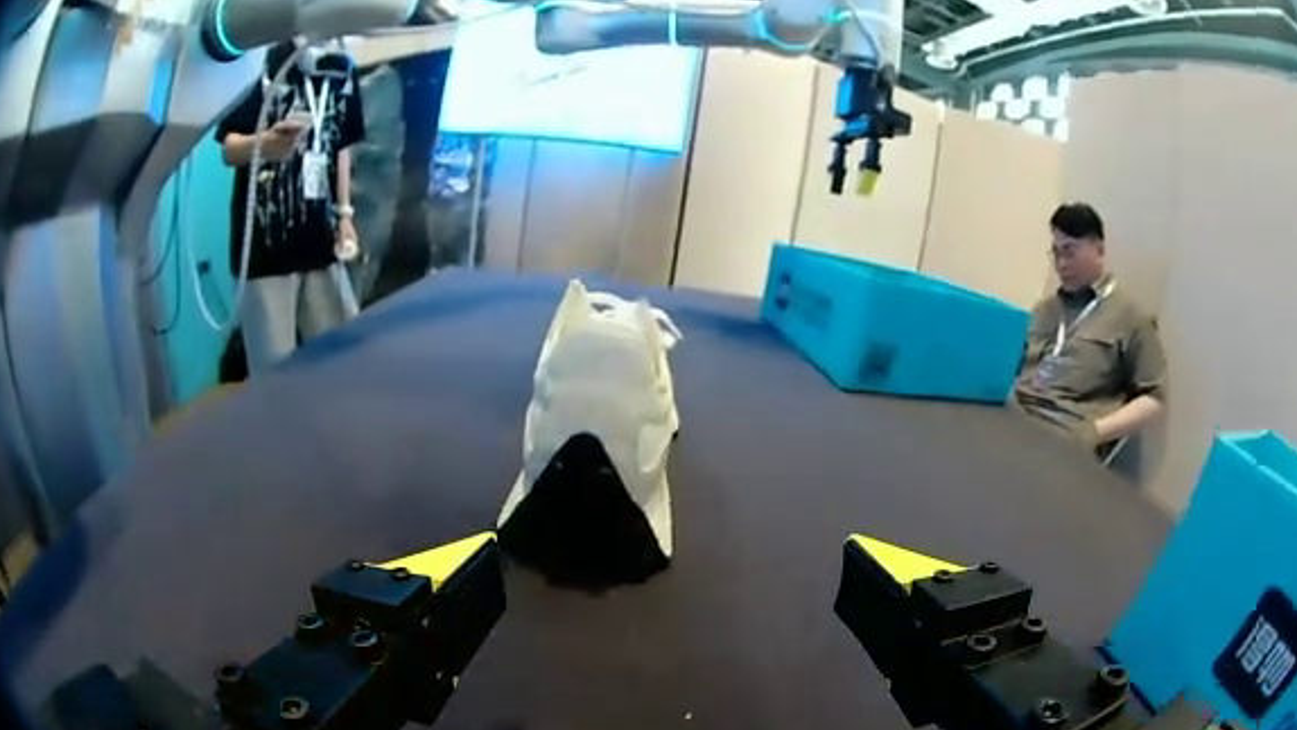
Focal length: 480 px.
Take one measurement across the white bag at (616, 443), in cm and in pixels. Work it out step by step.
Actual size ≈ 6.8 cm
Edges: (524, 420), (669, 457)
Apparent size = √((669 − 524)² + (457 − 420)²) = 150 px
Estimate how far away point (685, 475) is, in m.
0.324
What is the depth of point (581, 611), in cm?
19.4
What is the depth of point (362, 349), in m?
0.446
